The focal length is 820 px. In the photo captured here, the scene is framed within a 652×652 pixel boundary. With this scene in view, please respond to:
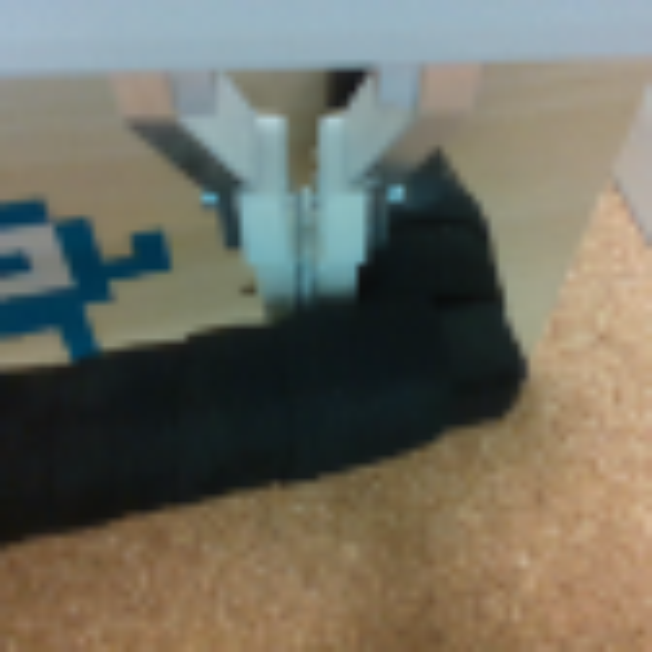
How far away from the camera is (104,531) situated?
297 mm
